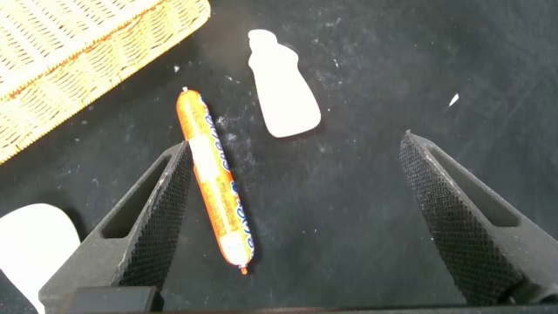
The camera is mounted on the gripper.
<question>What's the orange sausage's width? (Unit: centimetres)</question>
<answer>3.0</answer>
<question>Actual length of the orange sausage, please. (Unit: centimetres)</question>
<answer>17.5</answer>
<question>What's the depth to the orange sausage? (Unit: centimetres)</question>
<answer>24.2</answer>
